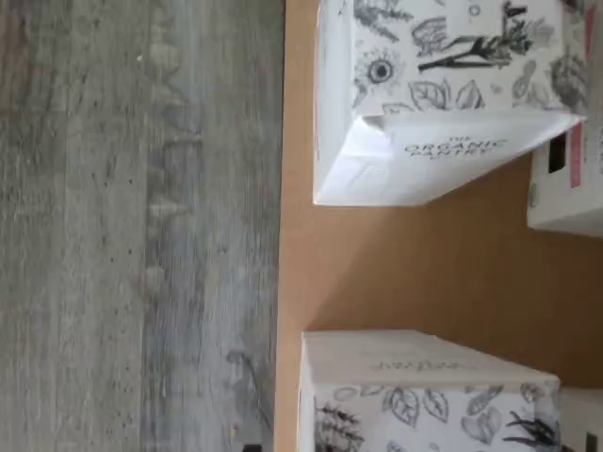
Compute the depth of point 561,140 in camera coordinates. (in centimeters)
Somewhere near 29.9 centimeters.
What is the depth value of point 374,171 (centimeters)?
21.6 centimeters, roughly.
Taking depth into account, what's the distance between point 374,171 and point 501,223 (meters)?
The distance is about 0.149 meters.
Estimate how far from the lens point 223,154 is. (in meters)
It's 0.402 meters away.
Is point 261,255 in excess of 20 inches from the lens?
No.
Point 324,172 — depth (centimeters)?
Roughly 25.5 centimeters from the viewpoint.
